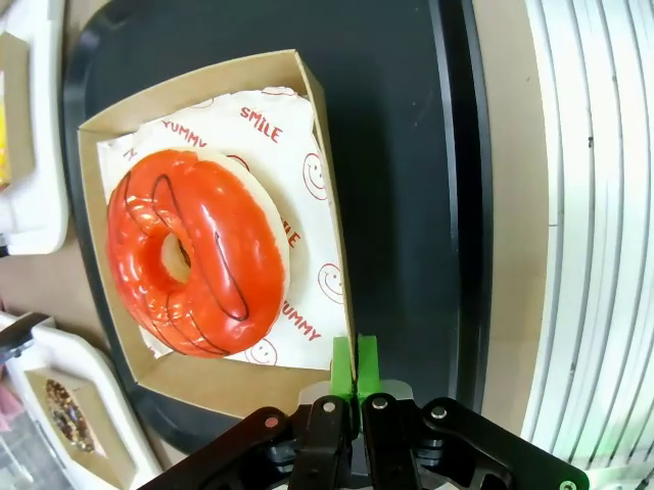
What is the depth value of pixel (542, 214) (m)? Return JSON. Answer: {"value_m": 0.154}
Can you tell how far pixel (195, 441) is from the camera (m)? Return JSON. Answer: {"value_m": 0.269}
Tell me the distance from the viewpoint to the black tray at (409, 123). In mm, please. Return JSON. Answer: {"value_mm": 157}
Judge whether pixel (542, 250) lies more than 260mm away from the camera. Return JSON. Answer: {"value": false}
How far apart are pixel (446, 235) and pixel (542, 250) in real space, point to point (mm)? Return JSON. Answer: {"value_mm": 49}
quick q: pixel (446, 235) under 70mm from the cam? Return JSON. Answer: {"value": false}
